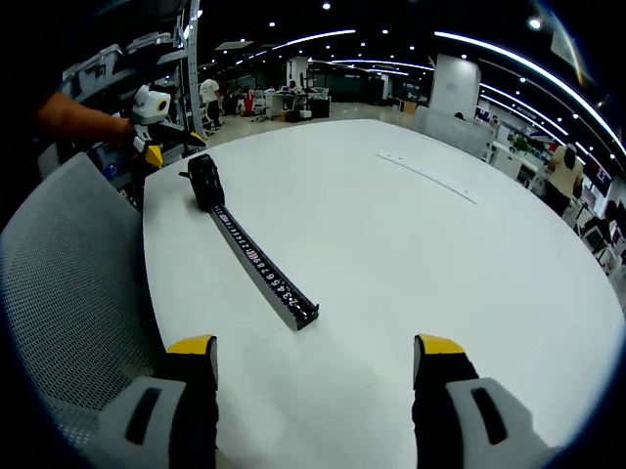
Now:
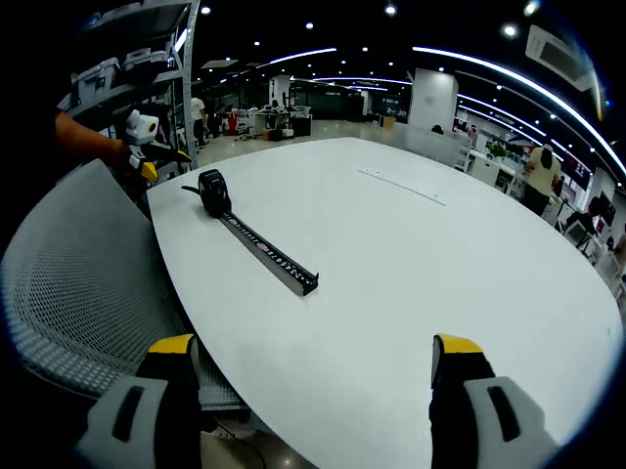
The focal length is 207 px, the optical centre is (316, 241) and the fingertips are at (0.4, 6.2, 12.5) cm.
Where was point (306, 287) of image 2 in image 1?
[301, 320]
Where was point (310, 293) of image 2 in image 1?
[306, 327]
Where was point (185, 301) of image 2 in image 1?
[159, 313]
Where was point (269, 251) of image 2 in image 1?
[260, 263]
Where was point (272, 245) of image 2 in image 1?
[264, 254]
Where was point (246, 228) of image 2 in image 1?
[237, 227]
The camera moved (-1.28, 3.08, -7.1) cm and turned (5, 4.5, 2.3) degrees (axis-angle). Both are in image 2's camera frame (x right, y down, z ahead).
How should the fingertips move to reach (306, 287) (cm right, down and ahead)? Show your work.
Same point in image 1: (301, 320)
Lens distortion: small
With the camera's turn undone = (301, 320) rotated by (-5, -4.5, -2.3) degrees = (287, 343)
Shift in y = 343 - 287 = 56 px
Pixels from centre = 343 - 241 = 102 px
Depth = (focal length * move down - pixels from centre * move ahead) / shift = (207 * 3.08 - 102 * (-7.1)) / 56 = (637.56 - (-724.2)) / 56 = 1361.76 / 56 = 24.3 cm
Right of the camera = (x - centre x) * depth / focal length = (306 - 316) * 24.3 / 207 = -1.2 cm
Down from the camera = (y - centre y) * depth / focal length = (287 - 241) * 24.3 / 207 = 5.4 cm
Offset = (right, down, depth) - fingertips = (-1.2, 5.4, 24.3) - (0.4, 6.2, 12.5) = (-1.6, -0.8, 11.8) cm
Would the fingertips close on that exact spot? no
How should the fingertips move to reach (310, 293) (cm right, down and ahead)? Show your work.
Same point in image 1: (306, 327)
Lens distortion: small
With the camera's turn undone = (306, 327) rotated by (-5, -4.5, -2.3) degrees = (293, 350)
Shift in y = 350 - 293 = 57 px
Pixels from centre = 350 - 241 = 109 px
Depth = (focal length * move down - pixels from centre * move ahead) / shift = (207 * 3.08 - 109 * (-7.1)) / 57 = (637.56 - (-773.9)) / 57 = 1411.46 / 57 = 24.8 cm
Right of the camera = (x - centre x) * depth / focal length = (310 - 316) * 24.8 / 207 = -0.7 cm
Down from the camera = (y - centre y) * depth / focal length = (293 - 241) * 24.8 / 207 = 6.2 cm
Offset = (right, down, depth) - fingertips = (-0.7, 6.2, 24.8) - (0.4, 6.2, 12.5) = (-1.1, 0.0, 12.3) cm
Would the fingertips close on that exact spot? no
